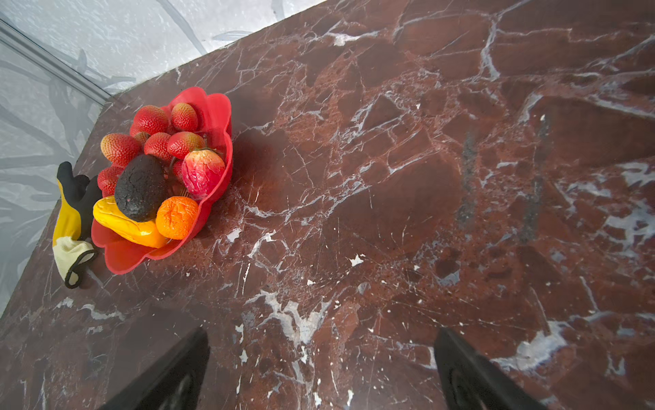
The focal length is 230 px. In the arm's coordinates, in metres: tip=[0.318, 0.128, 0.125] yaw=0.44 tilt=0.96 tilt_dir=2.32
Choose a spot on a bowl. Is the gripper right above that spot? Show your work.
Bowl: at (216, 106)
Spot straight below the gripper: (373, 327)
Error right in the image ≈ -0.182 m
Error up in the image ≈ 0.262 m
Image right, in the arm's axes = (cos(yaw), sin(yaw)) = (cos(0.44), sin(0.44)) = (0.905, 0.426)
Image up, in the arm's axes = (-sin(yaw), cos(yaw)) = (-0.426, 0.905)
Move = error right · image right + error up · image up = -0.182 · (0.905, 0.426) + 0.262 · (-0.426, 0.905) = (-0.276, 0.160) m
Goal = tip + move = (0.318, 0.128) + (-0.276, 0.160) = (0.042, 0.288) m
Distance to move = √((-0.276)² + 0.160²) = 0.319 m
Lined up (within 0.02 m)? 0.319 ≥ 0.02, so no
